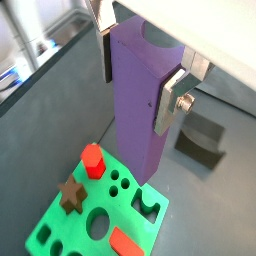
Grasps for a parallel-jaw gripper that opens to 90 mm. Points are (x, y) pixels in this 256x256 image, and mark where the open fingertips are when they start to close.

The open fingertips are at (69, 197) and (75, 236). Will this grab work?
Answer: No

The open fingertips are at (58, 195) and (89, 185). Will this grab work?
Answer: Yes

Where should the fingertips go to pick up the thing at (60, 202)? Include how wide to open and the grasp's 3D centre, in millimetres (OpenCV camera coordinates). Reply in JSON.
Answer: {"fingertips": [[59, 214], [87, 182]], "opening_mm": 75, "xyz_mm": [-115, 115, 350]}

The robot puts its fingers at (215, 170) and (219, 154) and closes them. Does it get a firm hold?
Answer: No

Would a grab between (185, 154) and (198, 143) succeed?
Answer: Yes

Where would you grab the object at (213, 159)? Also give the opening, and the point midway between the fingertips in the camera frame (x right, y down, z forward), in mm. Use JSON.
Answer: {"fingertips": [[189, 159], [198, 142]], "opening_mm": 54, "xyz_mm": [197, 46, 443]}

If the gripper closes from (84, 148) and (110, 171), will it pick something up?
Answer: Yes

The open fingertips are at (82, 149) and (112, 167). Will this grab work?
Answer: Yes

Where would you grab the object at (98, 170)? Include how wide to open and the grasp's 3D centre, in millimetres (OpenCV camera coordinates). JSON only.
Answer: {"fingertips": [[80, 170], [106, 156]], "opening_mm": 68, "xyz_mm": [-76, 64, 386]}

